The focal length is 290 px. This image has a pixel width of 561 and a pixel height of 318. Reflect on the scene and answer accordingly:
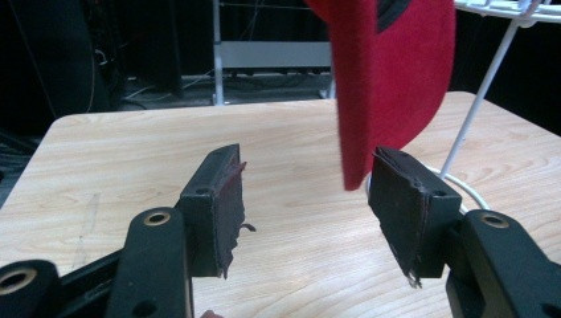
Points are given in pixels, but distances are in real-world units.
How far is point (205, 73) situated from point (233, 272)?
77.50 inches

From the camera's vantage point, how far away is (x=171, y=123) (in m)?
0.423

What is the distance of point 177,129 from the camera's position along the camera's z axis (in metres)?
0.411

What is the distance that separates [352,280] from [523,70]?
1423mm

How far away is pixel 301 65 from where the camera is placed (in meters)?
1.759

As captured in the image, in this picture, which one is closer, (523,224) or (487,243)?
(487,243)

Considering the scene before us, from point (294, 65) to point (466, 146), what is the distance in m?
1.426

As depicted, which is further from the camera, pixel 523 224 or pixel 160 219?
pixel 523 224

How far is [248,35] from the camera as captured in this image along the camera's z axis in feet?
5.733

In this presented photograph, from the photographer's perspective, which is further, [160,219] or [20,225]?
[20,225]

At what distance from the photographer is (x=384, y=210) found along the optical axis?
0.094m

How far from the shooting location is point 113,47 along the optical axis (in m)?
1.529

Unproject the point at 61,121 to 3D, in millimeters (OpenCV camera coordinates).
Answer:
(-310, -54, 403)

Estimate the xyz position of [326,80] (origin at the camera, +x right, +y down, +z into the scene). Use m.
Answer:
(0.355, -0.617, 2.241)

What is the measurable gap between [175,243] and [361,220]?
0.266 m

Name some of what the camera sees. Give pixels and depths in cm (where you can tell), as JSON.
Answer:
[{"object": "rack pole", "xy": [483, 85], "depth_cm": 24.0}, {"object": "red brim", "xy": [389, 73]}]

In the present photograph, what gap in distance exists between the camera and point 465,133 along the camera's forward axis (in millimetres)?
265

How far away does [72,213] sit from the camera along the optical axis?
273 millimetres
